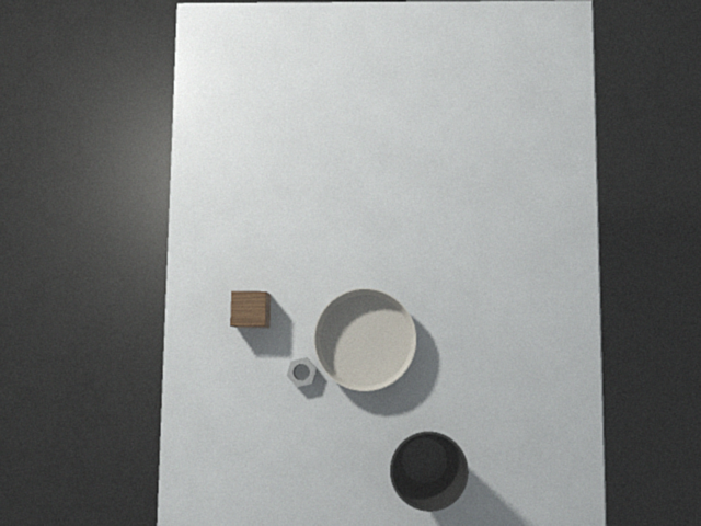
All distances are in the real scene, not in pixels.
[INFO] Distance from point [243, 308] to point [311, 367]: 11 cm
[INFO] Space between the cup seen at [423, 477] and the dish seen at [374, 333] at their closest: 7 cm
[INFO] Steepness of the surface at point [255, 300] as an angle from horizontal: 0°
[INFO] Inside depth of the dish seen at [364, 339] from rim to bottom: 3 cm
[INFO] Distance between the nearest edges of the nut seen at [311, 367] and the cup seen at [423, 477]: 13 cm
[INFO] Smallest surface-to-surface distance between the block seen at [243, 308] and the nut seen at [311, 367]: 5 cm
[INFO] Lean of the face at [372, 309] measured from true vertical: 90°
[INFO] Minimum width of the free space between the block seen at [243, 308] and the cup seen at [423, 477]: 21 cm
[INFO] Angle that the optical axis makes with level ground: 82°
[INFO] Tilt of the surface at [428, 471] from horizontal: 0°
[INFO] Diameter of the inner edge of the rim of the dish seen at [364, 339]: 12 cm
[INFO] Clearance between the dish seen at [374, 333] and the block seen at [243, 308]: 6 cm
